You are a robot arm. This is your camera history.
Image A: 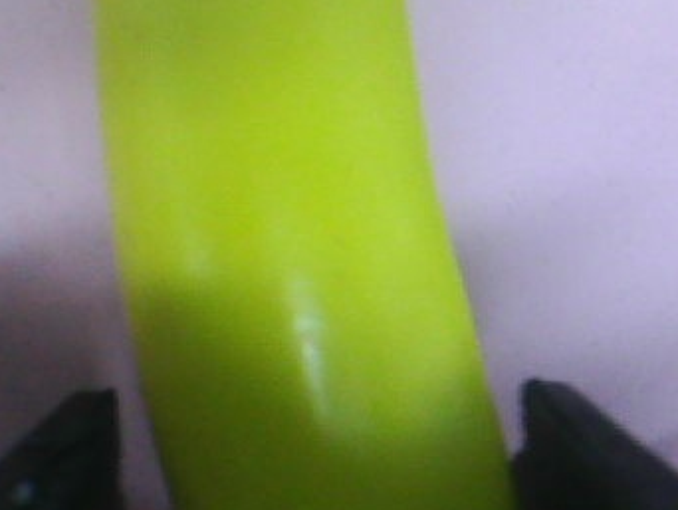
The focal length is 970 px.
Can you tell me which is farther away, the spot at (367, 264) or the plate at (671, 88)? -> the plate at (671, 88)
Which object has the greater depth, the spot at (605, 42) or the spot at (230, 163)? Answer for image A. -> the spot at (605, 42)
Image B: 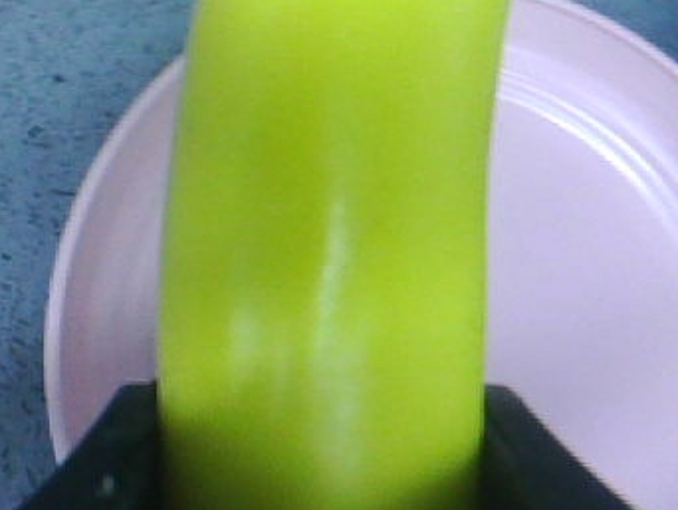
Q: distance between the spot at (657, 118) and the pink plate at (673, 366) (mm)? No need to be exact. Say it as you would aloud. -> sixty-seven millimetres
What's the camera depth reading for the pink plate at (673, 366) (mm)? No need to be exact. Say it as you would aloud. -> two hundred sixty-seven millimetres
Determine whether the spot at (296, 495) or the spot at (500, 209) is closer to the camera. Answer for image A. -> the spot at (296, 495)
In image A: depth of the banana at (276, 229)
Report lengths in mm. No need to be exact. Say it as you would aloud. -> ninety-four millimetres
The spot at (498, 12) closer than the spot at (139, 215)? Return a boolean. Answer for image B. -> true
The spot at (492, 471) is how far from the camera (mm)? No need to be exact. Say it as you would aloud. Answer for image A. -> one hundred two millimetres
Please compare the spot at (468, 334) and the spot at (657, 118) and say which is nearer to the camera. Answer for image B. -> the spot at (468, 334)
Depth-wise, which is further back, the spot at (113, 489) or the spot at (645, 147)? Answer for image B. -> the spot at (645, 147)
